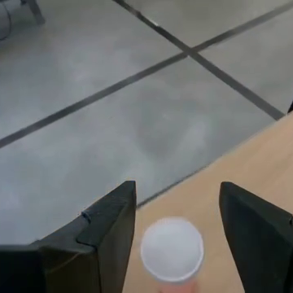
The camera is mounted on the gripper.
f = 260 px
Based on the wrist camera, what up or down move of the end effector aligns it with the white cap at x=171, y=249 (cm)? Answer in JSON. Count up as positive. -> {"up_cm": -2.2}
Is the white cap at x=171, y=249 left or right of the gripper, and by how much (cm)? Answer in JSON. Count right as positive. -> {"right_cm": -0.5}
